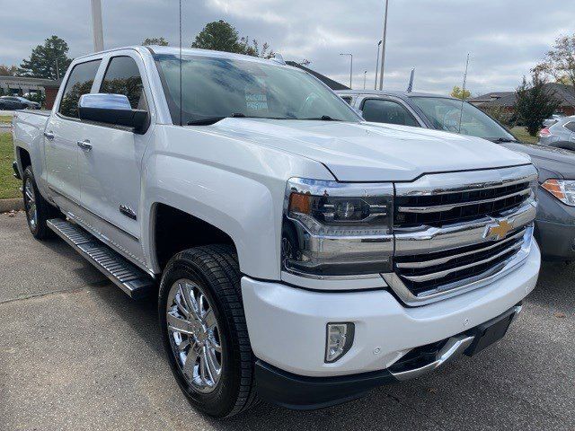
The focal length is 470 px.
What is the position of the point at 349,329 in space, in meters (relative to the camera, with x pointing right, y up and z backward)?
(0.24, -0.44, -1.83)

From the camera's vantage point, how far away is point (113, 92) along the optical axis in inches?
139

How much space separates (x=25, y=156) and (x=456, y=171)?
5.22 m

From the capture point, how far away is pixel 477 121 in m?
5.85

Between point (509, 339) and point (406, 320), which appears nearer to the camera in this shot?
point (406, 320)

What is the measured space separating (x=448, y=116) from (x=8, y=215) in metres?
6.12

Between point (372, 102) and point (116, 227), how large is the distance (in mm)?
3861

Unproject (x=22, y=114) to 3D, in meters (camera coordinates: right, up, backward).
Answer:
(-3.11, 1.19, -5.57)

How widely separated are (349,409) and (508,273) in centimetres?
113

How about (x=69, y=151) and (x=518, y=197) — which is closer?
(x=518, y=197)

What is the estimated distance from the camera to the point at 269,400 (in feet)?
6.65

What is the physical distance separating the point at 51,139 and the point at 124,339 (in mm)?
2177

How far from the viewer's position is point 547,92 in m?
29.1

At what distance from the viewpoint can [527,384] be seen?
114 inches

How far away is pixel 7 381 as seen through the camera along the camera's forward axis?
9.05ft

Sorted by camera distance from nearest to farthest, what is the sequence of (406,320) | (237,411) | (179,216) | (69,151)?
(406,320)
(237,411)
(179,216)
(69,151)

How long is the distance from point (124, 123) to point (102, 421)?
1.64 m

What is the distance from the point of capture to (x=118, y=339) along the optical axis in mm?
3275

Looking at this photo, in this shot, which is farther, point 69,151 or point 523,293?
point 69,151

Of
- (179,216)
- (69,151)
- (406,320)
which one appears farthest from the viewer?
(69,151)

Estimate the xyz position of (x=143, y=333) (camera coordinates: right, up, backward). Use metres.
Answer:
(-1.03, -0.84, -3.38)

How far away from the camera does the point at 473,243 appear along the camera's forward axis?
2.16 m

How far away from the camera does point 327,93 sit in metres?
3.98
